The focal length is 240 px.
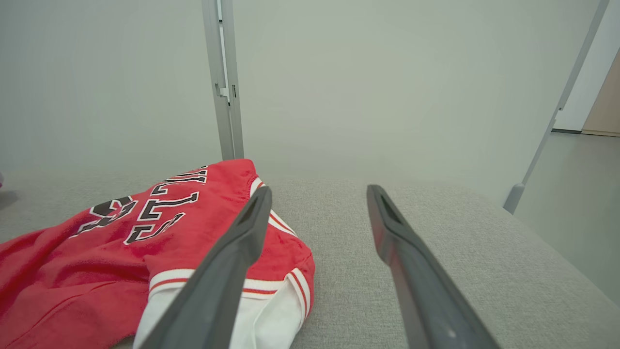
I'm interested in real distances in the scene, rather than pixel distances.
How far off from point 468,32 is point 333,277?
2.341 ft

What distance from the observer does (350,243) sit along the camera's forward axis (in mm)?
302

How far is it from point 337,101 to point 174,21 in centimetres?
48.2

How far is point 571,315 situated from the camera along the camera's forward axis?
232 millimetres

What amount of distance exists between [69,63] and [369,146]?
924 mm

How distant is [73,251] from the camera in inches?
9.40

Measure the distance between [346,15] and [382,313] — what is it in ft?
2.15

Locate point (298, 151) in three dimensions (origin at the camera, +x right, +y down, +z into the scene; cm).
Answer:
(-3.5, -7.4, 76.7)

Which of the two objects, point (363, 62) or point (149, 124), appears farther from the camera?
point (149, 124)

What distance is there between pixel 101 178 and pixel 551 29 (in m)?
1.11

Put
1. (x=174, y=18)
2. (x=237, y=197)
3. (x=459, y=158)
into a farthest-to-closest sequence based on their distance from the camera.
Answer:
(x=459, y=158)
(x=174, y=18)
(x=237, y=197)

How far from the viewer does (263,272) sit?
216 millimetres

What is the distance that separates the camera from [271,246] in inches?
9.50

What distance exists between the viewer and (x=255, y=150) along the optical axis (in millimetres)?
772

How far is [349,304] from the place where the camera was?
0.23 m

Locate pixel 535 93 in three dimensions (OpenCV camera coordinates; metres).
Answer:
(0.658, -0.236, 0.665)

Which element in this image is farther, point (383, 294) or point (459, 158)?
point (459, 158)

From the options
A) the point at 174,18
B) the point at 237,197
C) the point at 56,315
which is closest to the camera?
the point at 56,315

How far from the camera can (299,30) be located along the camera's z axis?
617 mm

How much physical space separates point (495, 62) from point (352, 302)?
754 mm

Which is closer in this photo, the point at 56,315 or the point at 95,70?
the point at 56,315

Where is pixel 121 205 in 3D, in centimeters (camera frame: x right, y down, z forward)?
(-23.7, 3.9, 29.7)

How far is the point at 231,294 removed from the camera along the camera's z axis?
67 mm
